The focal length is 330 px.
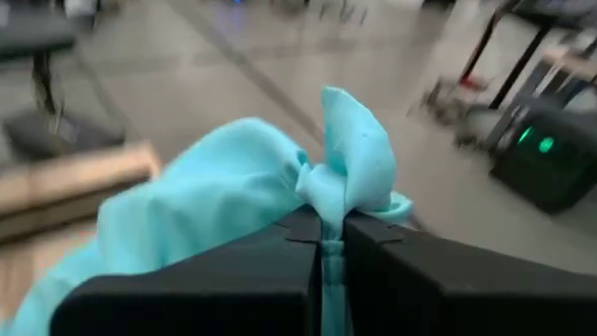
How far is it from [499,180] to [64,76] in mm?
3272

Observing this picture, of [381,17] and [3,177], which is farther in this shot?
[381,17]

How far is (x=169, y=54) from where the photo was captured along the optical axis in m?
2.96

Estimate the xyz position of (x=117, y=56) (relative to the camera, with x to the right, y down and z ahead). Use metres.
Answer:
(-1.541, -0.949, 2.735)

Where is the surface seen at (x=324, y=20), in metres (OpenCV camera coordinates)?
(0.360, -2.057, 4.564)

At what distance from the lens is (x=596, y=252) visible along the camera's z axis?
6.645 ft

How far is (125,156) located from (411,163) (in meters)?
2.06

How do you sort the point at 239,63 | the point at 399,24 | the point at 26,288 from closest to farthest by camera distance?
the point at 26,288, the point at 239,63, the point at 399,24

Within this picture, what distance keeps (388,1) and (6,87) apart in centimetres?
519.5

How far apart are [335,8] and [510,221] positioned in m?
3.96

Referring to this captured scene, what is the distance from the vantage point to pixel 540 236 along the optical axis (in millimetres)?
2034

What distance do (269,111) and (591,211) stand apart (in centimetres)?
240.8

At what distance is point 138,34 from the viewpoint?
3.13 m

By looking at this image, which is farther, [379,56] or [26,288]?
[379,56]

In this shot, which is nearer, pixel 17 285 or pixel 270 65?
pixel 17 285

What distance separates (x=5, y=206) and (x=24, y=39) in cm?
43.3

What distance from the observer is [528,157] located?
219.4 cm

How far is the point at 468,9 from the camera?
184.13 inches

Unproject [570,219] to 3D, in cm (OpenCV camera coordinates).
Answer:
(180.9, 34.3, 221.6)

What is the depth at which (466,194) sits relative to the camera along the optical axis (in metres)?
2.22

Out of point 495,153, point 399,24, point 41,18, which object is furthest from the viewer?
point 399,24

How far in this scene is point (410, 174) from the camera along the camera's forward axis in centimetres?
229.4

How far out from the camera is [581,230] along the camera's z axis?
2146 mm
